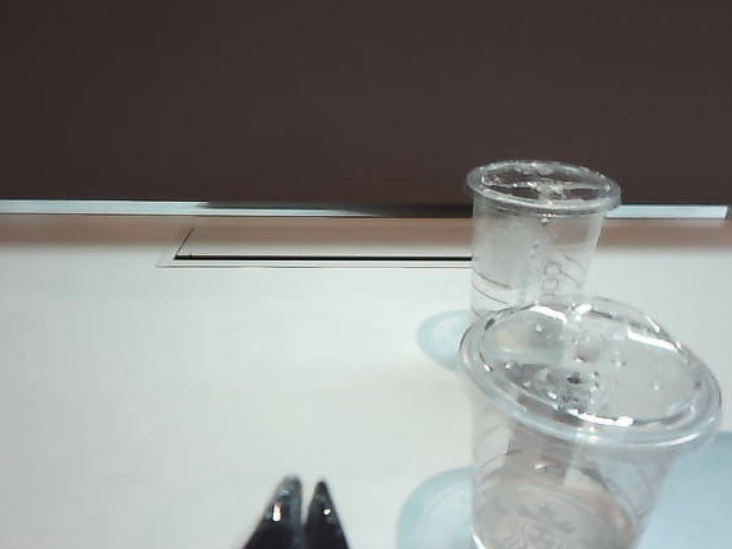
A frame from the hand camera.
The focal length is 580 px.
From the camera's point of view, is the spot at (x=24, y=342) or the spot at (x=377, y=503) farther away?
The spot at (x=24, y=342), I'd say.

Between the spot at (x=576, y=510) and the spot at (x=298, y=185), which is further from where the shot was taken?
The spot at (x=298, y=185) is deeper.

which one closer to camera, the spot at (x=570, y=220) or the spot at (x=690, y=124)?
The closer one is the spot at (x=570, y=220).

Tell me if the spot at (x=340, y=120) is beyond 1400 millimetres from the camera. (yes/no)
No

